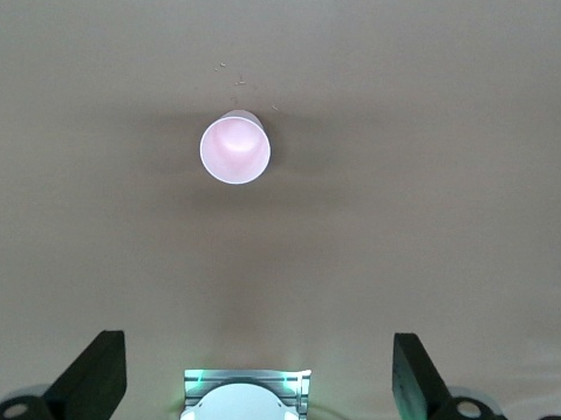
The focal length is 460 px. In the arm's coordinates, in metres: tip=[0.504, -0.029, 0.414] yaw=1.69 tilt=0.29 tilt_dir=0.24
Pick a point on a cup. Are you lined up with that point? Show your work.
Cup: at (234, 147)
Where the gripper would land: (268, 94)
Gap right in the picture ≈ -0.042 m
Gap up in the picture ≈ -0.058 m
Picture right, in the arm's axes = (cos(yaw), sin(yaw)) = (cos(1.69), sin(1.69)) = (-0.119, 0.993)
Picture up, in the arm's axes = (-sin(yaw), cos(yaw)) = (-0.993, -0.119)
Move = gap right * picture right + gap up * picture up = -0.042 * (-0.119, 0.993) + (-0.058) * (-0.993, -0.119) = (0.063, -0.035) m
Target = tip + move = (0.504, -0.029) + (0.063, -0.035) = (0.567, -0.064) m
Length of the move = sqrt(0.063^2 + (-0.035)^2) = 0.072 m
Lined up (within 0.02 m)? 0.072 >= 0.02, so no
